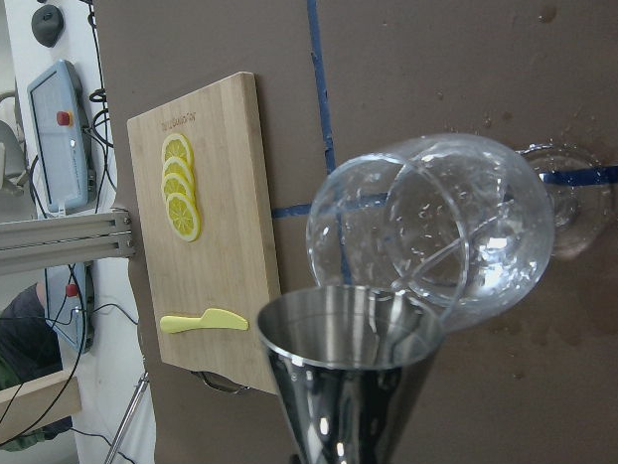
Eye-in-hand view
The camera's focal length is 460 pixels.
**Please identify which of pixel (x=263, y=364) and pixel (x=171, y=367) is nearest the camera.**
Pixel (x=263, y=364).

**depth from camera for pixel (x=378, y=96)
A rough figure will do.**
15 in.

**Pixel (x=239, y=452) or pixel (x=249, y=64): which one is farther away from the camera?**
Pixel (x=239, y=452).

**Estimate the distance that separates pixel (x=239, y=452) and pixel (x=249, y=64). A rough figure will do.**
18 in.

**does the camera sit more than 10 in from pixel (x=259, y=188)
(yes/no)**
Yes.

**Please estimate how far pixel (x=263, y=364) lies from pixel (x=259, y=188). A rough figure will do.**
7 in.

